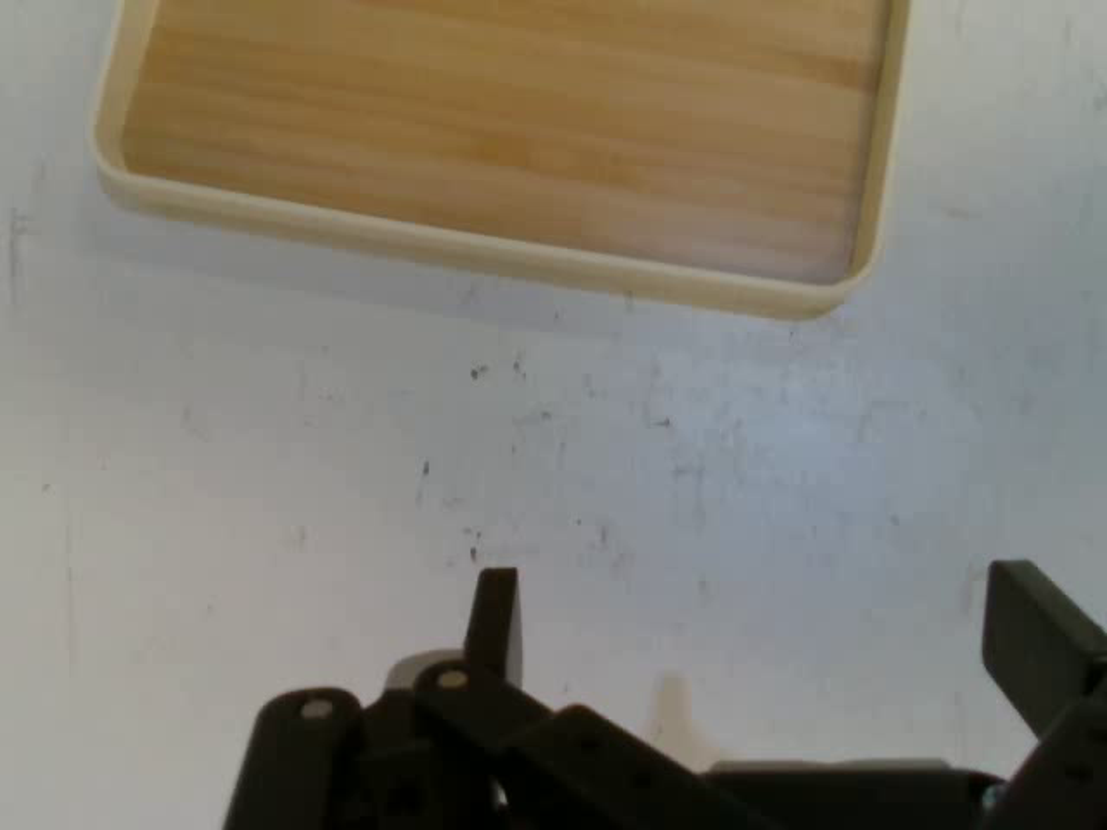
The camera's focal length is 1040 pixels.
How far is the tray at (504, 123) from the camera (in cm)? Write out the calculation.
Real span ≈ 28.9 cm
Edge pixels: (99, 159), (889, 159)
Span in the image = 889 − 99 = 790 px
Depth = focal length × real span / span in the image = 1040 × 28.9 / 790 = 38.0 cm
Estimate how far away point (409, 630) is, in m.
0.37
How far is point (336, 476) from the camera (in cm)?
38.0
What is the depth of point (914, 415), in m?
0.38
